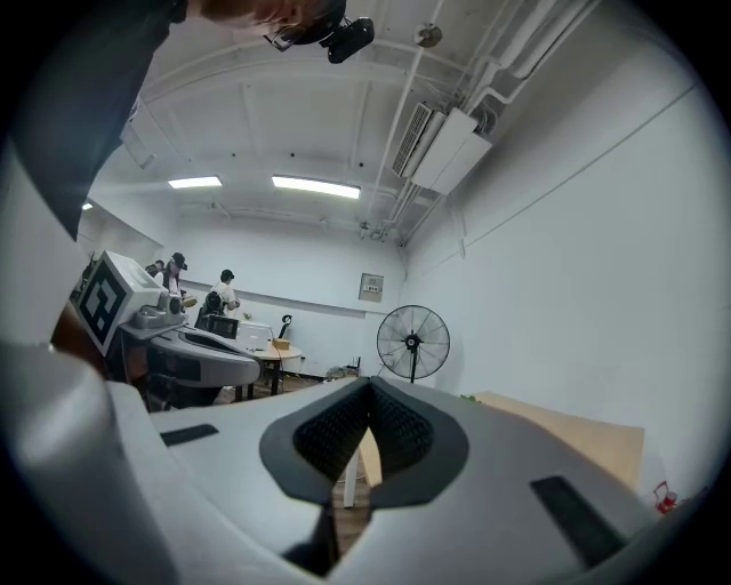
Seen from the camera, the point at (211, 328) lies at a depth of 149 centimetres.
The point at (340, 150) has a depth from the camera of 194 centimetres.
The z-distance from the camera to the point at (466, 184) is 177 centimetres.
